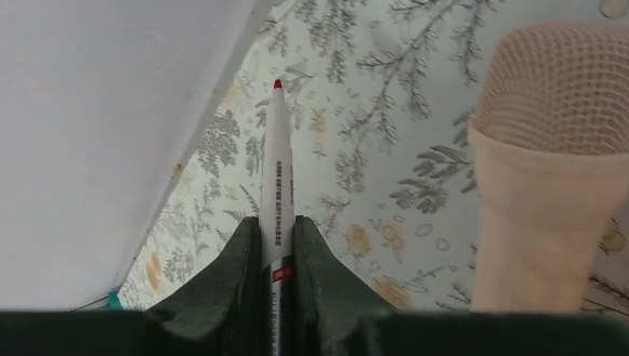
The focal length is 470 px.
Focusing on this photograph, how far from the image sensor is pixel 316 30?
251mm

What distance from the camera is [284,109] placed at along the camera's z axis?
16.1 cm

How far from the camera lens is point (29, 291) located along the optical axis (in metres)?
0.577

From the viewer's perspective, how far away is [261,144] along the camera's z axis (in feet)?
1.049

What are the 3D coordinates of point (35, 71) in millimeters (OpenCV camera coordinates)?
(-160, -61, 254)

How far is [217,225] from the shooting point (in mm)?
405

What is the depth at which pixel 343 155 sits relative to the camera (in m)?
0.259

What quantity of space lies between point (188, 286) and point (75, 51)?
0.730 ft

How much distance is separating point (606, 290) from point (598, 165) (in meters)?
0.071

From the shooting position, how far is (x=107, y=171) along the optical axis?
403mm

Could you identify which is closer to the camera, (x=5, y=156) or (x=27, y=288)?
(x=5, y=156)

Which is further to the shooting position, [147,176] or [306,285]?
[147,176]

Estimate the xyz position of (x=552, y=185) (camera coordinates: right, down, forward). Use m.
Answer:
(0.064, 0.002, 0.132)

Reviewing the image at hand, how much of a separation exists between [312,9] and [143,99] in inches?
6.04

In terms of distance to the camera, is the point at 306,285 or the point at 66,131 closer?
the point at 306,285

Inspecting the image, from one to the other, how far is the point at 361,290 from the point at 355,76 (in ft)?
0.543

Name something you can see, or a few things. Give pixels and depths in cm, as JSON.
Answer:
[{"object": "white marker", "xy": [276, 154], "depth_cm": 14.4}]

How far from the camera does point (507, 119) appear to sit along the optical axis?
5.29 inches
